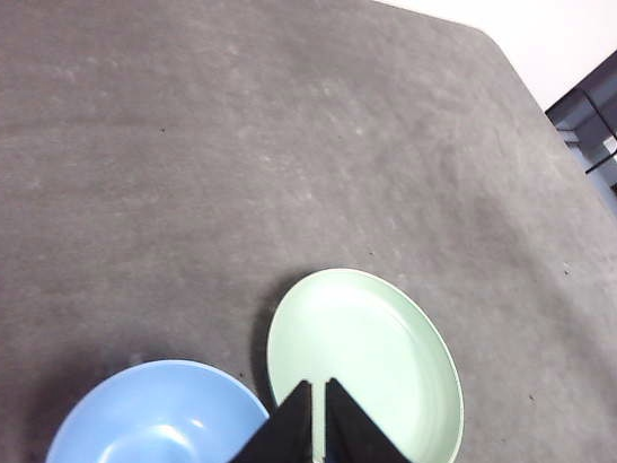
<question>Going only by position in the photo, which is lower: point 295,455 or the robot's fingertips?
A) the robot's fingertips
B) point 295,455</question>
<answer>B)</answer>
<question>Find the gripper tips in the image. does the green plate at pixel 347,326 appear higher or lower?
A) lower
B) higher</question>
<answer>B)</answer>
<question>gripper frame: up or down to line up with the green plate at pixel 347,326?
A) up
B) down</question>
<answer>B)</answer>
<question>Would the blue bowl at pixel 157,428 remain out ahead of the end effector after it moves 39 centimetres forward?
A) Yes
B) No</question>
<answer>B)</answer>
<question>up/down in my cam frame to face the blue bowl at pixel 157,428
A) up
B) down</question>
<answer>B)</answer>
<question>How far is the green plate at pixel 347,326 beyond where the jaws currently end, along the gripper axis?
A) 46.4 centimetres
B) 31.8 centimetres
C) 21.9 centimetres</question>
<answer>B)</answer>
